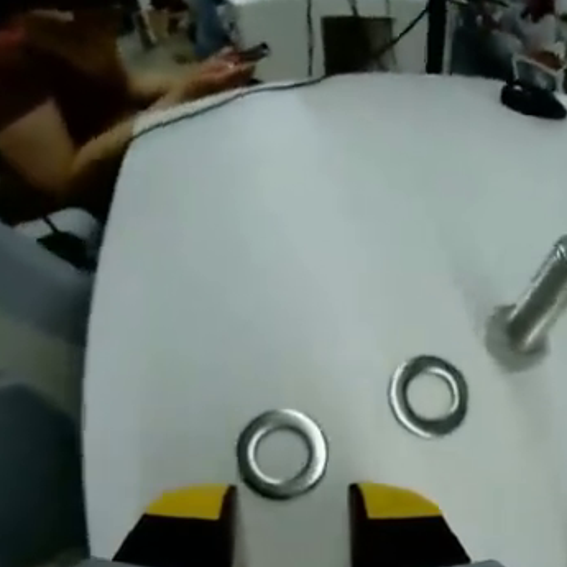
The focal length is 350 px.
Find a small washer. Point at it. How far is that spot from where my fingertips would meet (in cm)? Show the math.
Where the fingertips would meet: at (289, 493), depth ≈ 12.5 cm
Small washer: at (270, 423), depth ≈ 14.1 cm
Ahead = object depth - fingertip depth = 14.1 - 12.5 = 1.6 cm
Right of the fingertips ≈ -0.8 cm
Down from the fingertips ≈ -2.5 cm
Straight-line distance = √(ahead² + right² + down²) = √(1.6² + (-0.8)² + (-2.5)²) = 3.1 cm
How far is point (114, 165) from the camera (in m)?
0.422
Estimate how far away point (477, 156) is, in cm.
22.4
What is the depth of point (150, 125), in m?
0.308
